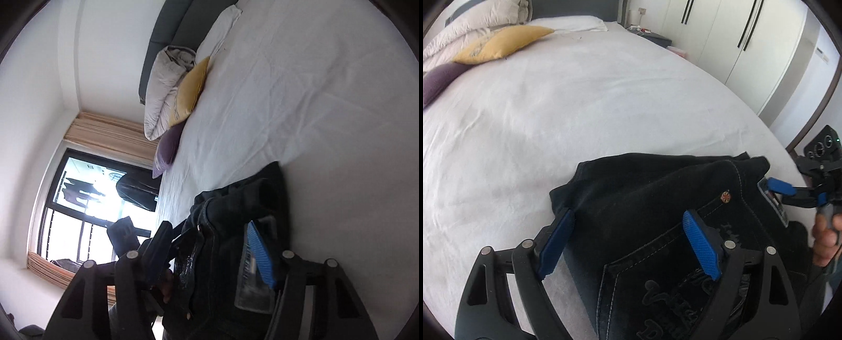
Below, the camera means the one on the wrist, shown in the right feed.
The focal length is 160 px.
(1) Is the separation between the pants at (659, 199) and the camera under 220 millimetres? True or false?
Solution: True
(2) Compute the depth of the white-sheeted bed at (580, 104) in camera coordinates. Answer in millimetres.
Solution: 211 millimetres
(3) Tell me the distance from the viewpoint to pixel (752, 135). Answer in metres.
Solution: 0.286 metres
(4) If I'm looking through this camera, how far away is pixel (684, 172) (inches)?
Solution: 5.2 inches
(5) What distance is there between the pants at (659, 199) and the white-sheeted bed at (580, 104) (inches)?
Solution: 6.9 inches
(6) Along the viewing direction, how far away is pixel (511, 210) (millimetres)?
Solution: 113 millimetres
